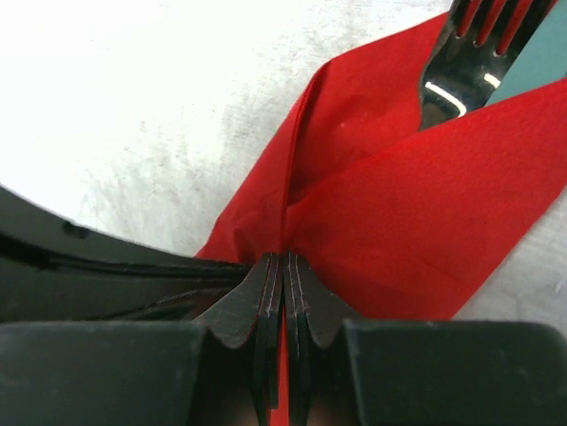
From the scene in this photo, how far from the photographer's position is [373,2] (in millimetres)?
123

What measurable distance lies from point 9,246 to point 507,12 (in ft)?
0.482

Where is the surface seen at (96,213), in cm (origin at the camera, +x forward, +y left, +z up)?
(28.9, 14.5, -0.1)

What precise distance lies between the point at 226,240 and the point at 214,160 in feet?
0.147

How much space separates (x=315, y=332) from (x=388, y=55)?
0.089 meters

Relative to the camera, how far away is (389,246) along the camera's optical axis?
0.396 ft

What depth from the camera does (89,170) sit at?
287 millimetres

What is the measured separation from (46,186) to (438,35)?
37.1 centimetres

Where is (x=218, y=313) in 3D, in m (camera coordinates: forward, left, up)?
(0.085, 0.015, -0.023)

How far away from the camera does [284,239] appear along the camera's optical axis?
0.482 feet

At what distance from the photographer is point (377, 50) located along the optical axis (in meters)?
0.118

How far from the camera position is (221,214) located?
6.78 inches

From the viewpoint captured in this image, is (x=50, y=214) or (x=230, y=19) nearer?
(x=50, y=214)

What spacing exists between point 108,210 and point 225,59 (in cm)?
16.0

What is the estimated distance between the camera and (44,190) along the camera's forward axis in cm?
36.2

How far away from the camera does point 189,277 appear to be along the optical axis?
0.141 metres

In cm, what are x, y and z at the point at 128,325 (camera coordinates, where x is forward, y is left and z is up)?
(3.3, 1.4, -1.0)

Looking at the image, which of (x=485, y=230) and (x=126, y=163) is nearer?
(x=485, y=230)

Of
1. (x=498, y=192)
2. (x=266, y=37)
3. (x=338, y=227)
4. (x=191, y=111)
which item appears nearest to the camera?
(x=498, y=192)

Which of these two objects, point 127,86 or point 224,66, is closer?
point 224,66

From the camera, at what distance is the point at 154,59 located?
20.9cm

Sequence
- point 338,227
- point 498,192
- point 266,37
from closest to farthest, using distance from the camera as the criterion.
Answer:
point 498,192, point 338,227, point 266,37

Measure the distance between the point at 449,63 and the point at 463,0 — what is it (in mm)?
16
